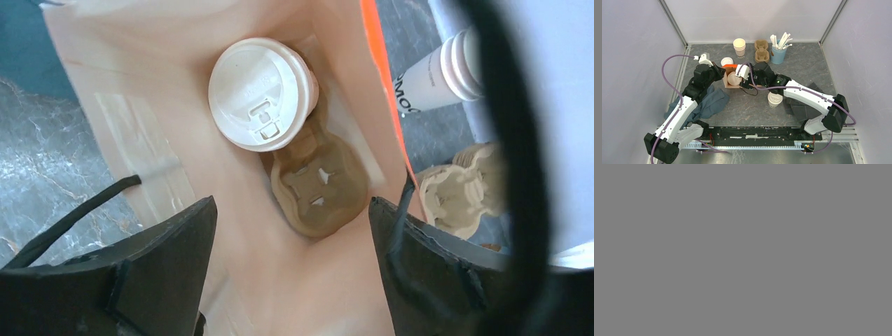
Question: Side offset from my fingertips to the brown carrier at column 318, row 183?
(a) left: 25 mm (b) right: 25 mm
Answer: b

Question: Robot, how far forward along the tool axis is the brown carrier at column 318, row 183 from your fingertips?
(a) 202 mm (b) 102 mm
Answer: b

